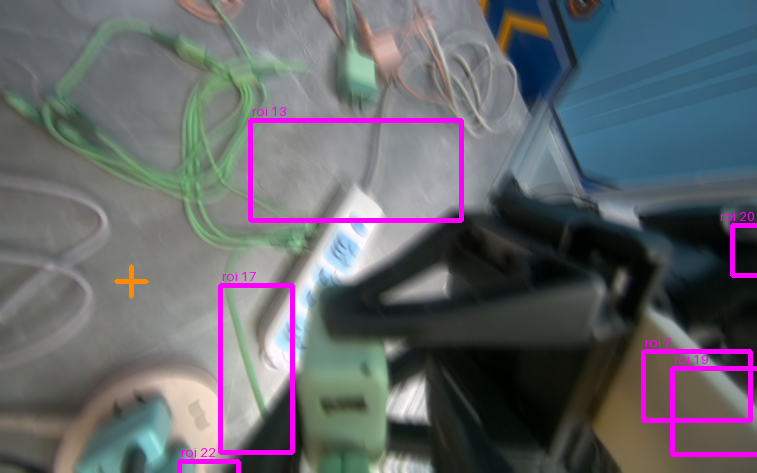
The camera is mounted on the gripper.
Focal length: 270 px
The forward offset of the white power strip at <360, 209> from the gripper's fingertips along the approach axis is 21.9 cm.
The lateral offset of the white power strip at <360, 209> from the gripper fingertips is 0.7 cm to the left.
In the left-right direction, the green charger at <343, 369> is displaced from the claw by 0.6 cm to the left.
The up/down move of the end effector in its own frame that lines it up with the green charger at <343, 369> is 2.3 cm up.
